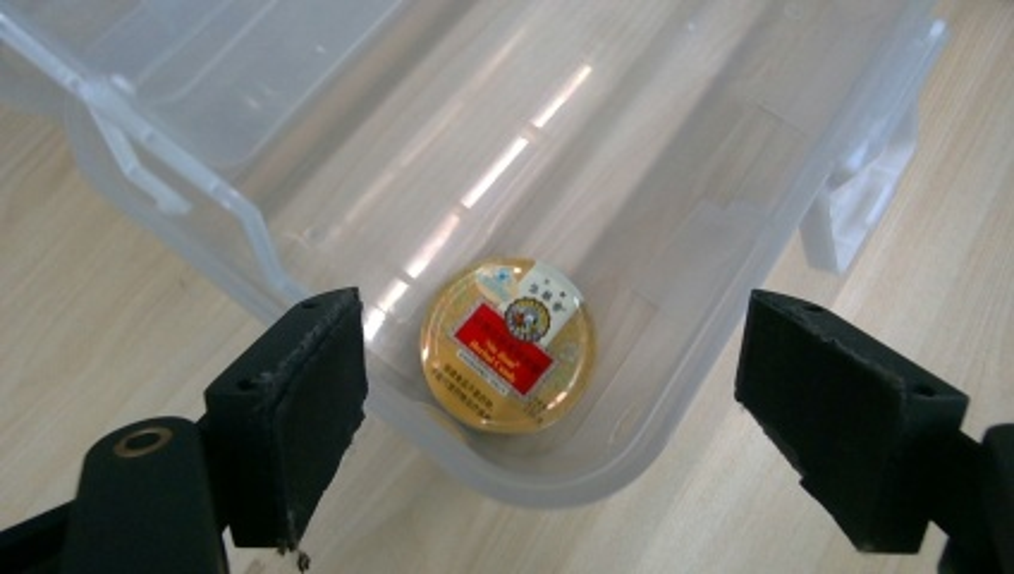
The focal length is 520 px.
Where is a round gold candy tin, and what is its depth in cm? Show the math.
Pixel: (508, 331)
Edges: (422, 345), (594, 345)
Size in pixels = 594 − 422 = 172 px
True size ≈ 6.8 cm
Depth = focal length × true size / size in pixels = 520 × 6.8 / 172 = 20.6 cm
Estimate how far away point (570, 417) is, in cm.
22.0
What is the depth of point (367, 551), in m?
0.205
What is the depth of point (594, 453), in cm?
21.6
